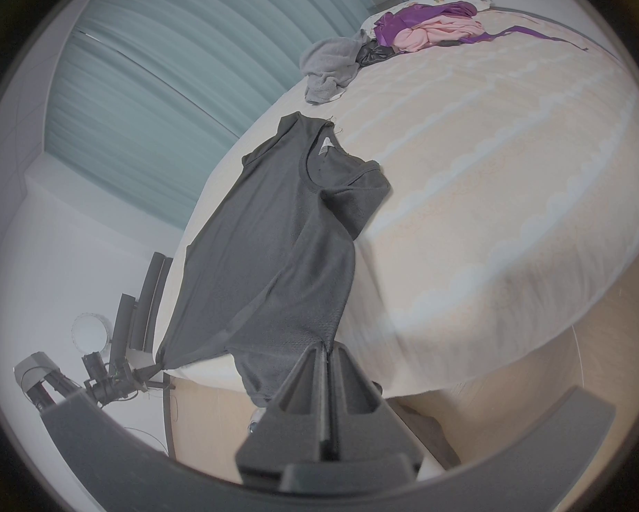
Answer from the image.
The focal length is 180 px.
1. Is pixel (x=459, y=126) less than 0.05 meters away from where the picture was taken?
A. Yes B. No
B
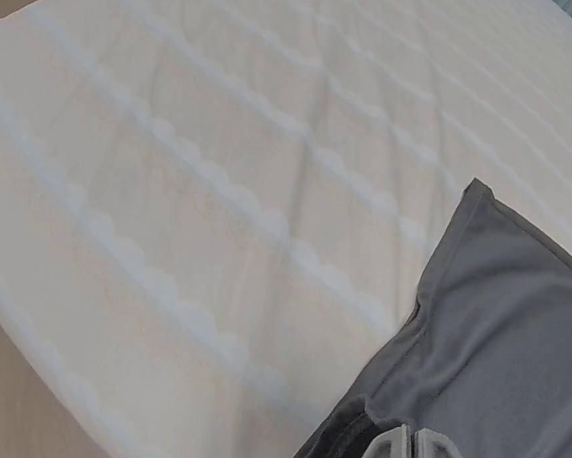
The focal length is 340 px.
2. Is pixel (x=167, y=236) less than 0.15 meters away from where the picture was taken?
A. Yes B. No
B
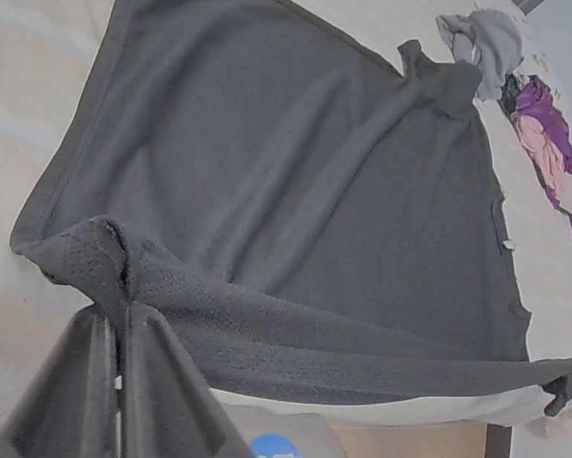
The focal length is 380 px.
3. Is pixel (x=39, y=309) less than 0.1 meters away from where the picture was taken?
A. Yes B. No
B
